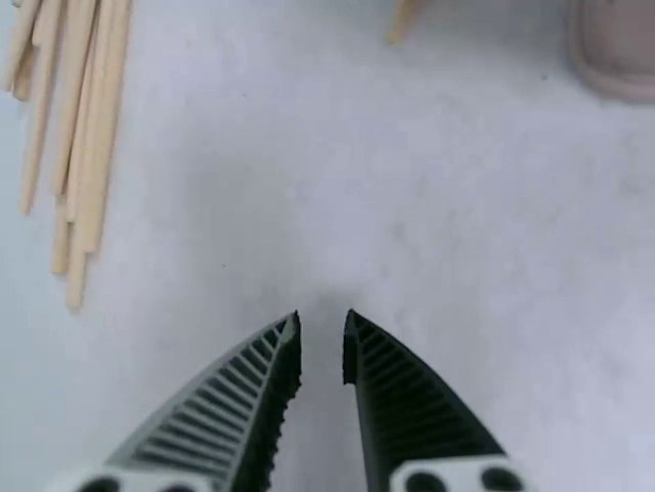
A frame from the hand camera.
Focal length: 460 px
Operator: Is point (x=527, y=386) farther from the camera than point (x=323, y=476), or is it the other way around?
Robot: point (x=323, y=476)
Operator: Say which is more distant from the camera: point (x=95, y=305) or point (x=354, y=157).
Robot: point (x=95, y=305)
Operator: So how much further back is point (x=148, y=268) than point (x=624, y=29), then?
Robot: 6.6 cm
Operator: How far do you reckon point (x=323, y=476) is from point (x=527, y=386)?
Robot: 6.8 cm
Operator: In this image, is point (x=520, y=51) over 7 cm away from the camera? (yes/no)
Robot: yes
Operator: Q: distance between point (x=354, y=157) and point (x=520, y=51)?
Robot: 5.3 cm
